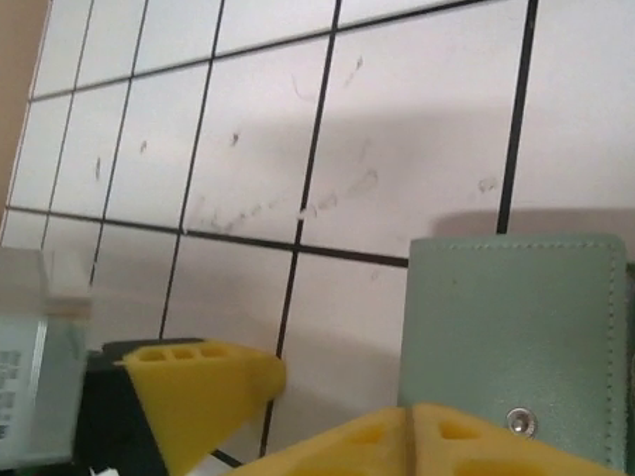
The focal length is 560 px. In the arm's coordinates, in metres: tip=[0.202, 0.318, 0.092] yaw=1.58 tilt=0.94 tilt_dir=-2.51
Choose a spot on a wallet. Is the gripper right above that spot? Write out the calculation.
Wallet: pixel (534, 334)
Going straight down, the gripper lands at: (568, 413)
Offset right in the picture: about -0.007 m
Offset up in the picture: about 0.020 m
Picture right, in the arm's axes = (cos(yaw), sin(yaw)) = (cos(1.58), sin(1.58)) = (-0.009, 1.000)
Picture up, in the arm's axes = (-sin(yaw), cos(yaw)) = (-1.000, -0.009)
Move = offset right * picture right + offset up * picture up = -0.007 * (-0.009, 1.000) + 0.020 * (-1.000, -0.009) = (-0.020, -0.007) m
Goal = tip + move = (0.202, 0.318) + (-0.020, -0.007) = (0.182, 0.311) m
Distance to move = sqrt((-0.020)^2 + (-0.007)^2) = 0.021 m
Lined up (within 0.02 m)? 0.021 >= 0.02, so no
